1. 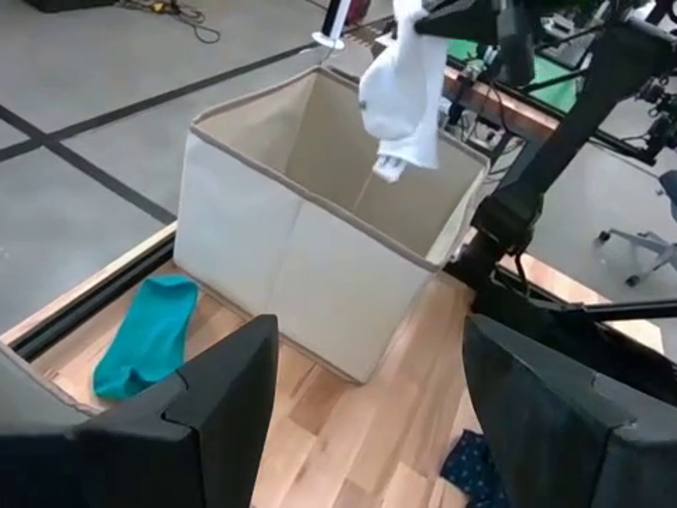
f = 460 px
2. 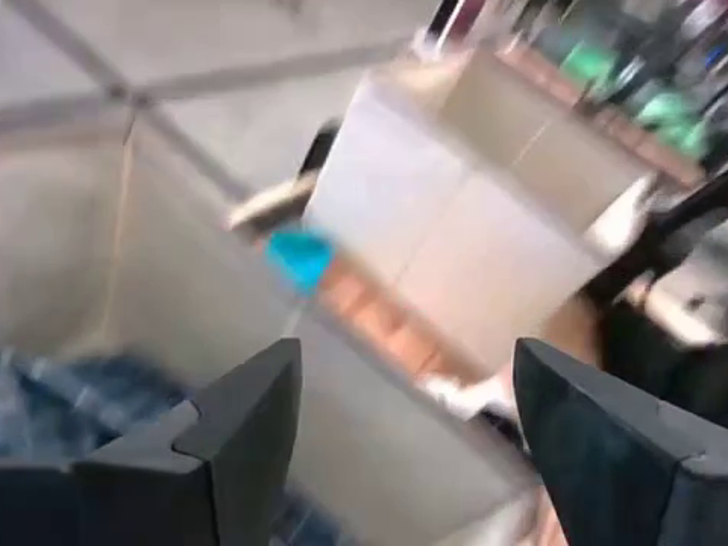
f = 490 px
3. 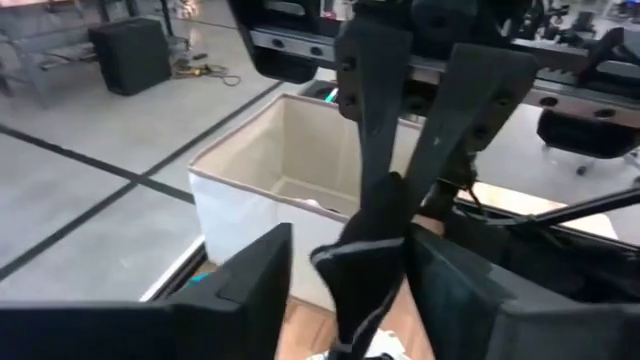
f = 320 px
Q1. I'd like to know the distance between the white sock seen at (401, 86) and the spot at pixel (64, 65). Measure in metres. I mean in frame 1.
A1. 2.67

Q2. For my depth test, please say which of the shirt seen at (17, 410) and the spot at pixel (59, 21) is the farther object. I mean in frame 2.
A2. spot at pixel (59, 21)

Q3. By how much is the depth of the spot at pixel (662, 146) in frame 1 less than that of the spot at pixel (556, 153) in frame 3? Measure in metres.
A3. 1.15

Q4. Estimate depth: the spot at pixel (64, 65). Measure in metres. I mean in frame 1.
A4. 2.45

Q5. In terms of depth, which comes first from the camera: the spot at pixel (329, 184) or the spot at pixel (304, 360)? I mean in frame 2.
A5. spot at pixel (304, 360)

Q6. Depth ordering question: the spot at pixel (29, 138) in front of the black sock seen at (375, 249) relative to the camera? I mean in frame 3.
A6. no

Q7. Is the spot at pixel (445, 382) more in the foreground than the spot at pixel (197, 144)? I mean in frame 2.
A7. yes

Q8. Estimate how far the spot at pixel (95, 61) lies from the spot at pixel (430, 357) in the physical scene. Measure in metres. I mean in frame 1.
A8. 2.79

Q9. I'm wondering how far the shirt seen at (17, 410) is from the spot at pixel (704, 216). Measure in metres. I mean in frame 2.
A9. 0.67

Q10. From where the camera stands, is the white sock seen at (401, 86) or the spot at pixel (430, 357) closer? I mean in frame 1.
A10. white sock seen at (401, 86)

